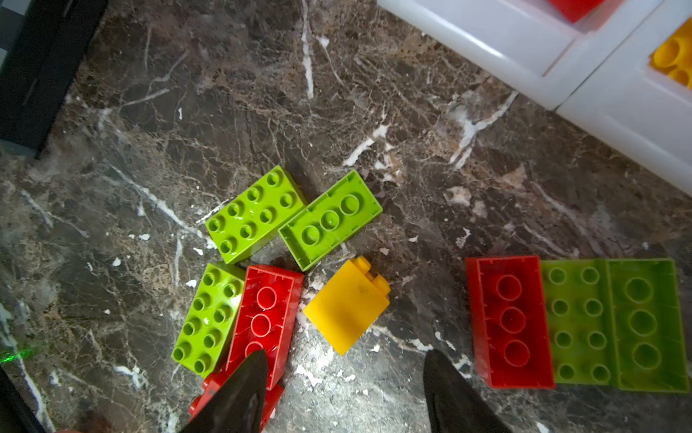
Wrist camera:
What horizontal-and-vertical displacement aligns the gripper with the studs-up lime brick seen at (243, 226)?
6.2 centimeters to the left, then 1.7 centimeters up
Relative to my fingertips, how far to the side is the yellow lego seen at (351, 300)?
0.6 centimeters to the right
Tell me how much farther the gripper must advance to line up with the studs-up lime brick seen at (243, 226).
7.7 centimeters
